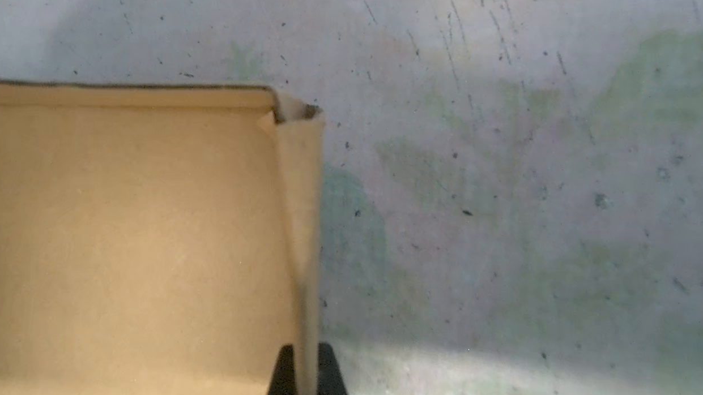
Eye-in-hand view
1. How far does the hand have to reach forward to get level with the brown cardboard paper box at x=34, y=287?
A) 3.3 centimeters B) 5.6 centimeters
A)
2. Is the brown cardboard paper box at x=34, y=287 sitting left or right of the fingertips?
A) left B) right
A)
